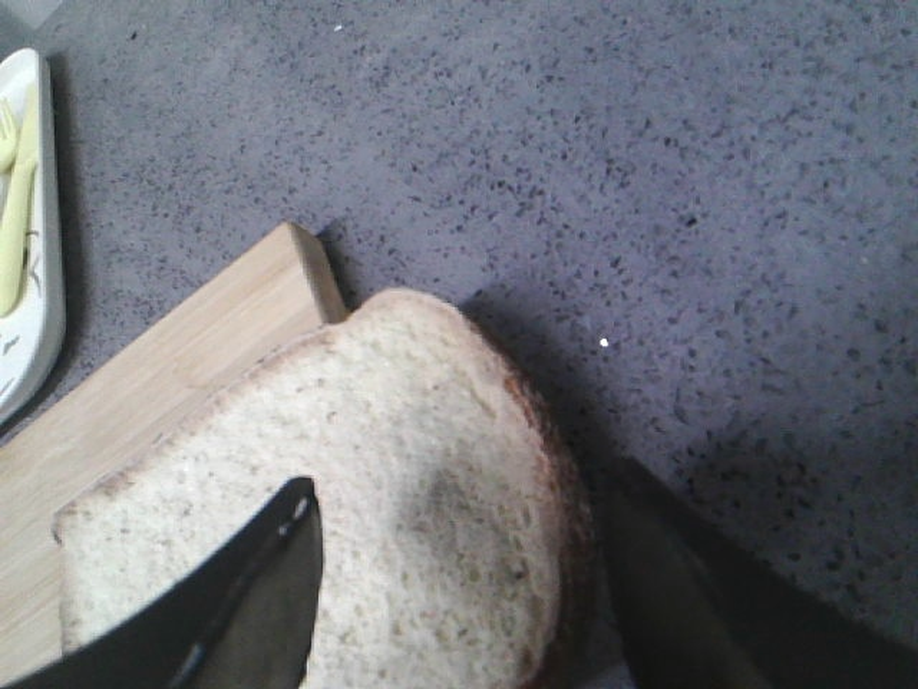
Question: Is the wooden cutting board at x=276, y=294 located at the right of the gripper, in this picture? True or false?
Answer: false

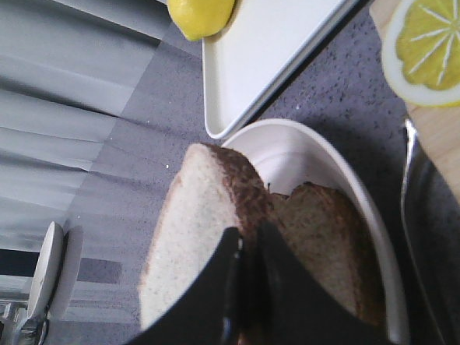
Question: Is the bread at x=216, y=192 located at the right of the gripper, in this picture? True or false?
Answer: false

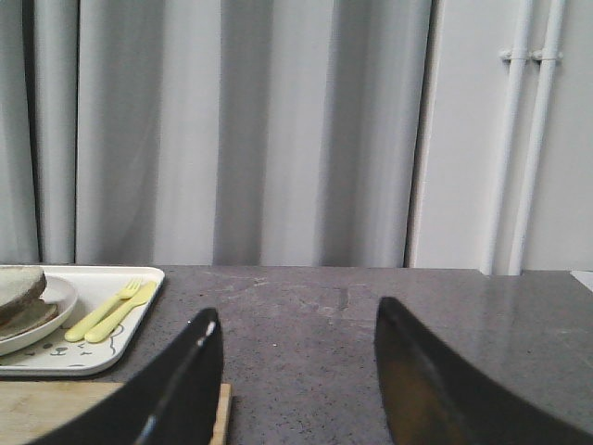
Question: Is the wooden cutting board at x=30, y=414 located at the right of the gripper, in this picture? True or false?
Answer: false

